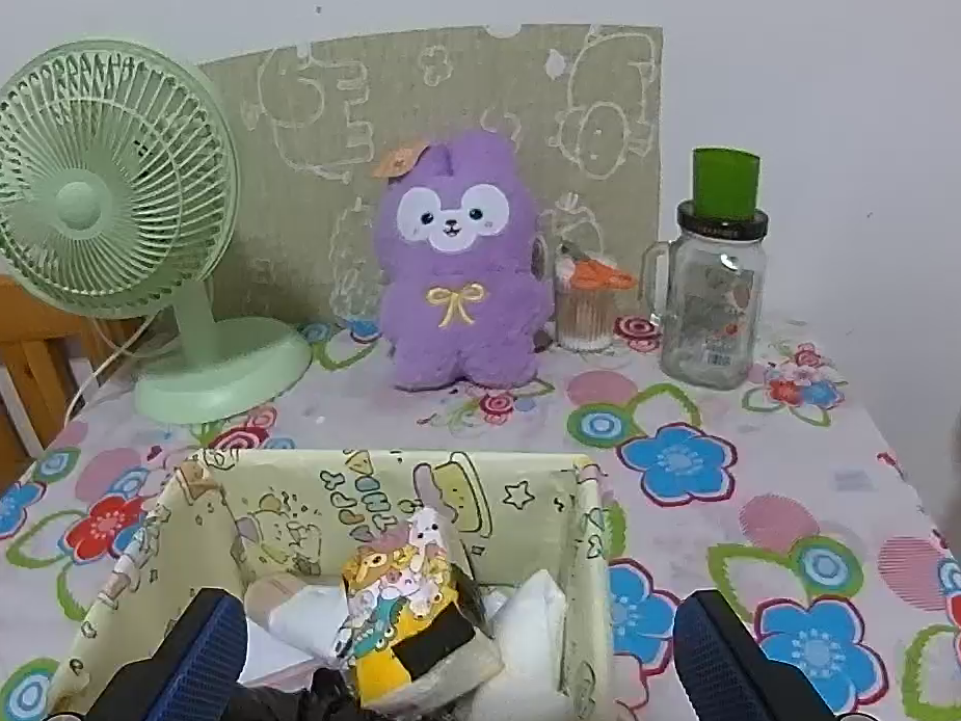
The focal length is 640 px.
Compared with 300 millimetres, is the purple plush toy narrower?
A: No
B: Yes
B
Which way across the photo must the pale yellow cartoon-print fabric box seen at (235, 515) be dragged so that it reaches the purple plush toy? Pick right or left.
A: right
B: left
A
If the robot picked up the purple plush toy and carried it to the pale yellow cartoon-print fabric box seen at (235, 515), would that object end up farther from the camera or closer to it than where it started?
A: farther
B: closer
B
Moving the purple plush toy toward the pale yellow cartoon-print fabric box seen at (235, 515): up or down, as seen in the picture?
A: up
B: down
B
